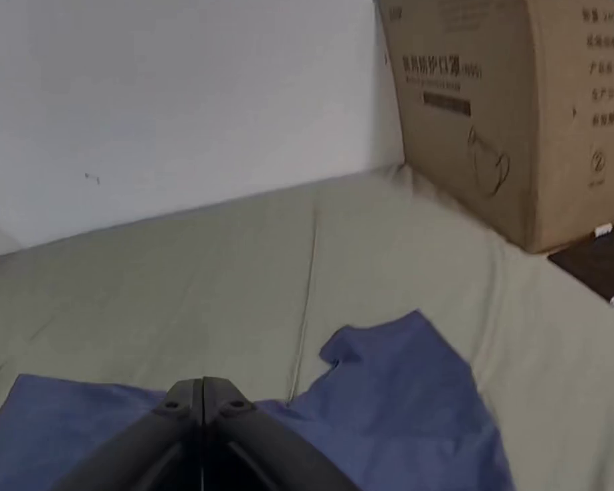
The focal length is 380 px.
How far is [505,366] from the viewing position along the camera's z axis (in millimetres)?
395

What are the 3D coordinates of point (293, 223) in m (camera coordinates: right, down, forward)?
(-0.027, -0.048, 0.825)

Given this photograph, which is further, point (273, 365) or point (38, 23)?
point (38, 23)

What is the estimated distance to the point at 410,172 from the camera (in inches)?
39.60

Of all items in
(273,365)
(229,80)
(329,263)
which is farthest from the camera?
(229,80)

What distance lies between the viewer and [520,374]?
1.249 feet

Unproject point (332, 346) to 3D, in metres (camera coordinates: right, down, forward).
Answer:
(0.035, 0.124, 0.467)

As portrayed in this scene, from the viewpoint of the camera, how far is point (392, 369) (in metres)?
0.42

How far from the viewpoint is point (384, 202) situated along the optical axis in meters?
0.85

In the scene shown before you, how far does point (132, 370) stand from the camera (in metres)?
0.46

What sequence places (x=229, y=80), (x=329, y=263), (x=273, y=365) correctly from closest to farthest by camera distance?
1. (x=273, y=365)
2. (x=329, y=263)
3. (x=229, y=80)

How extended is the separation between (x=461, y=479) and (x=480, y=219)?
1.771 feet

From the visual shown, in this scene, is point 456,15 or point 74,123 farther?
point 74,123

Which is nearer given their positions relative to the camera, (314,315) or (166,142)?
(314,315)

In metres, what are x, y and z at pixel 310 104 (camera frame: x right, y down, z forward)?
(0.022, -0.378, 0.990)

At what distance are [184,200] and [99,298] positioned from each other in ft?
1.55

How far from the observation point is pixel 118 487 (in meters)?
0.06

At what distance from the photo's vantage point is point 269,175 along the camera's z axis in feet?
3.47

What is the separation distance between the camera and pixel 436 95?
2.599 ft

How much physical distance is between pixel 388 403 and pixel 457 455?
9.4cm

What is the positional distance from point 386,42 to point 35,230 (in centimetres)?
121.9

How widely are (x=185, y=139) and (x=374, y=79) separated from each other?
55.0 centimetres

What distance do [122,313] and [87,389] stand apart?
0.621ft
